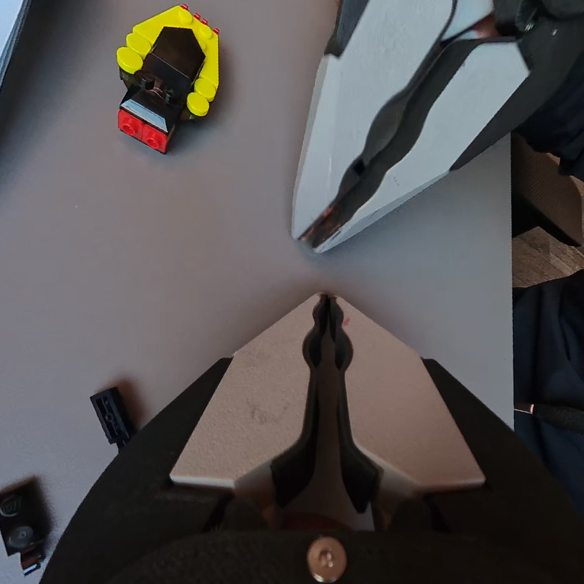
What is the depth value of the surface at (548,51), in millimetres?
119 millimetres.

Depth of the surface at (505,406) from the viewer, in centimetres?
19.2 centimetres.

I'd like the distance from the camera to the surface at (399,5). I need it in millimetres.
107 millimetres.

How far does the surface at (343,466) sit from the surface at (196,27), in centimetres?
17.2 centimetres.

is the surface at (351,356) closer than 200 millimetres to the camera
Yes.

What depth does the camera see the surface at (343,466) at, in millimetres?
71 millimetres.

